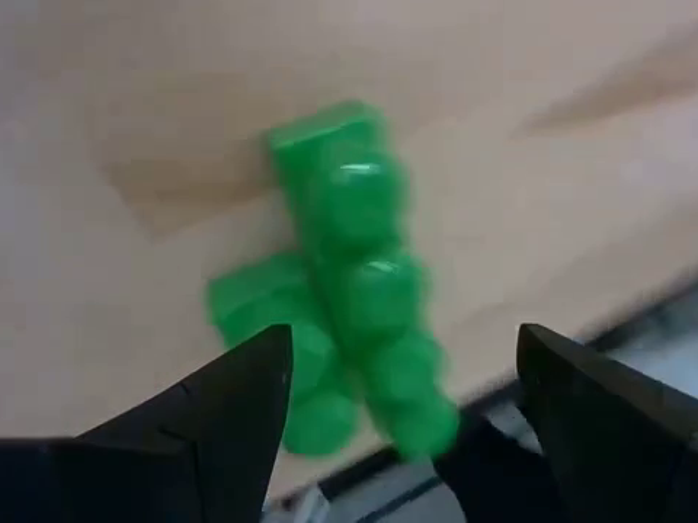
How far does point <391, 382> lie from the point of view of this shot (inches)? 5.9 inches
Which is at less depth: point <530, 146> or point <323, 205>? point <323, 205>
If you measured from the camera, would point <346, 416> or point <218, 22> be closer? point <218, 22>
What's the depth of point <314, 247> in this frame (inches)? 5.5 inches
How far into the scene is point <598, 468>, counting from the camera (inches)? 2.9 inches
